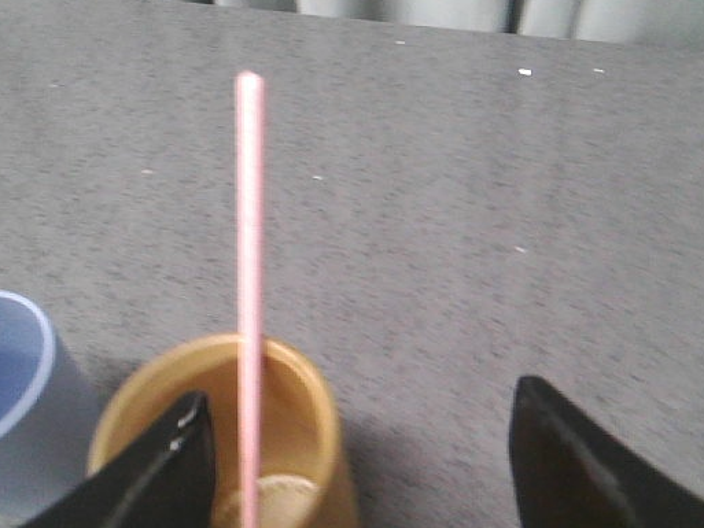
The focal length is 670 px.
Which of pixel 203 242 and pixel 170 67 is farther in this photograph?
pixel 170 67

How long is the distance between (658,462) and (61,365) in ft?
0.923

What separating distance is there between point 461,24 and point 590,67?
4.61 inches

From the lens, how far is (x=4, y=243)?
18.01 inches

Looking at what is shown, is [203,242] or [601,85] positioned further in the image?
[601,85]

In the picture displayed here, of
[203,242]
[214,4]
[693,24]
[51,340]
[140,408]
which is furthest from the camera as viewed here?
[214,4]

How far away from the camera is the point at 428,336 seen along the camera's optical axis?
15.32 inches

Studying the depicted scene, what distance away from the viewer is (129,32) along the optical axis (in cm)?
60.6

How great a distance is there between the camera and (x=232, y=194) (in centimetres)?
47.2

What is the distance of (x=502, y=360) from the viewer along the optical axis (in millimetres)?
377

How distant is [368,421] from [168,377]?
0.144 metres

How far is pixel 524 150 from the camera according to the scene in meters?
0.478

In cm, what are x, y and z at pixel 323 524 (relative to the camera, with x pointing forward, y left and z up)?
(22.0, 0.9, -8.4)

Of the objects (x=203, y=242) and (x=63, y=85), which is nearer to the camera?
(x=203, y=242)

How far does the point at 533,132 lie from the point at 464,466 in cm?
25.8

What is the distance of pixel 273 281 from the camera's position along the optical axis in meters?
0.421

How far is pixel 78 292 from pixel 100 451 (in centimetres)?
22.5

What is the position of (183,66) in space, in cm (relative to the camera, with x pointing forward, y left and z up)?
(56.8, 14.2, 16.6)

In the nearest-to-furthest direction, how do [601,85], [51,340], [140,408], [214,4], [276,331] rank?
[140,408] < [51,340] < [276,331] < [601,85] < [214,4]

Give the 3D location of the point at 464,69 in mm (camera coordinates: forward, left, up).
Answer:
(540, -90, 156)

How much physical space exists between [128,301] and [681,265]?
13.27 inches

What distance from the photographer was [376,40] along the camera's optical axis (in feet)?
1.879

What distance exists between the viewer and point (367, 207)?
17.92 inches
